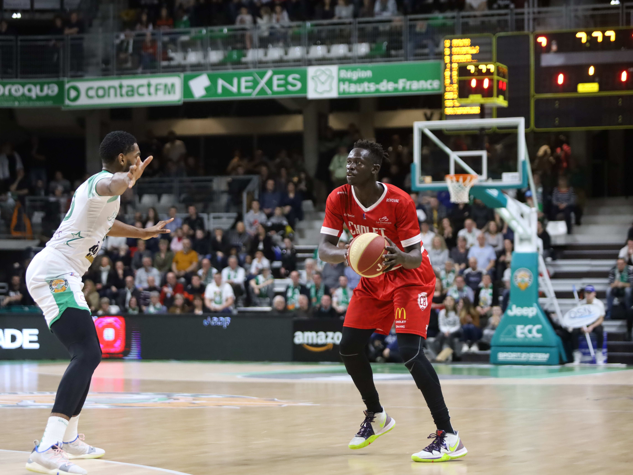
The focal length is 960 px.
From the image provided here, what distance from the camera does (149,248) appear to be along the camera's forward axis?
24457 mm

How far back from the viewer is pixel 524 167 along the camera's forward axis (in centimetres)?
1777

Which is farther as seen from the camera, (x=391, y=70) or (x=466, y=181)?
(x=391, y=70)

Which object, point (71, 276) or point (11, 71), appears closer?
point (71, 276)

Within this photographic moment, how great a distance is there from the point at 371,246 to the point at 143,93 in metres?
19.9

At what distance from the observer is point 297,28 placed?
24809 mm

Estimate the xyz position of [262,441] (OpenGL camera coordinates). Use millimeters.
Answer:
(-438, -1659, -7801)

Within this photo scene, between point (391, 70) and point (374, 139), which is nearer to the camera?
point (391, 70)

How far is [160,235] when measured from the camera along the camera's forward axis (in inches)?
1013

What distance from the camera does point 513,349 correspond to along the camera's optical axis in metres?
18.3

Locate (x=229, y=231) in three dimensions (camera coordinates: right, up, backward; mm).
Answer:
(-2198, 155, -24276)

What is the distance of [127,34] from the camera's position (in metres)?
26.0

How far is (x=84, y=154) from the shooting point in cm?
3220

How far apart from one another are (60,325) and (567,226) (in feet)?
60.0

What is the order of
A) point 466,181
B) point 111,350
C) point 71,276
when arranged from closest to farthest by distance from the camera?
1. point 71,276
2. point 466,181
3. point 111,350

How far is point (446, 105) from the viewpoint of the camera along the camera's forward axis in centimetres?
1846

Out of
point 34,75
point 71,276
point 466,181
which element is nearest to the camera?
point 71,276

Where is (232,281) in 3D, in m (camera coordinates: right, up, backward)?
(-1.92, -1.02, -22.01)

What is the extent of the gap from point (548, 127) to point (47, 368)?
35.1 feet

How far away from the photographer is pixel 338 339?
64.6ft

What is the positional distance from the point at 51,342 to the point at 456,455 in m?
15.3

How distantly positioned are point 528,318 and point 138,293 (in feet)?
29.8

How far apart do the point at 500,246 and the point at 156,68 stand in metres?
10.6
